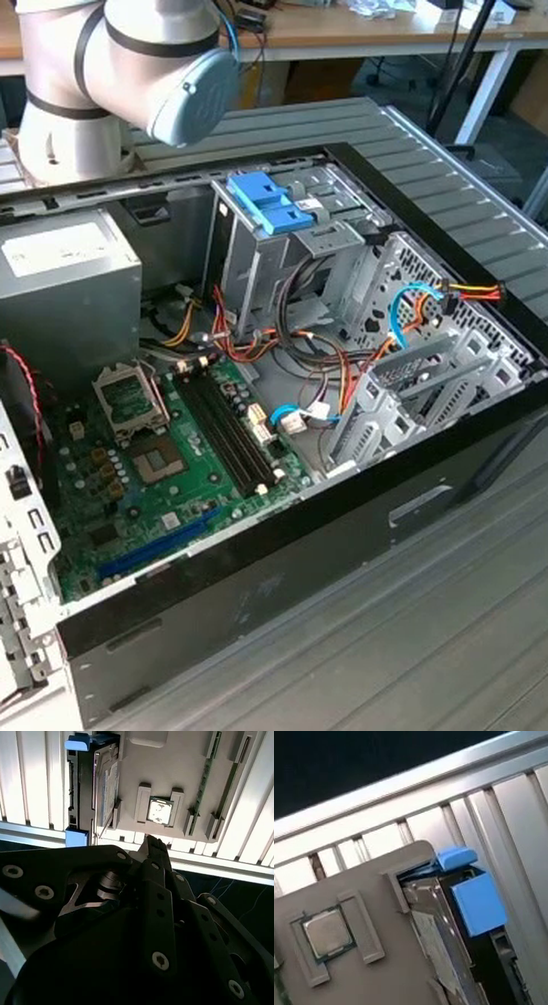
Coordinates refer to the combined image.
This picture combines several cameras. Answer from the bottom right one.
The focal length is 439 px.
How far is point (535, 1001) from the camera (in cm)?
36.7
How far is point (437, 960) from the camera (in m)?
0.298
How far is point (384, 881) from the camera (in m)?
0.359
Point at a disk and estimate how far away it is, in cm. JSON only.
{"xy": [502, 975], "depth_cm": 21.2}
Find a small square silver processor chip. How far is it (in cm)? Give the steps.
Position in the image: (328, 932)
Edges: (319, 914), (336, 953)
Size in the image = √((336 - 319)² + (953 - 914)²) = 43 px
True size ≈ 3.3 cm
Distance from the camera = focal length · true size / size in the image = 439 · 3.3 / 43 = 33.7 cm
